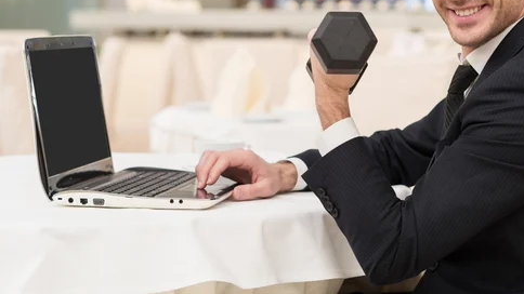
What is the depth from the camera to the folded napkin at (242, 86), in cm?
374.6
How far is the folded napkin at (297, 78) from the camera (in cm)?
419.5
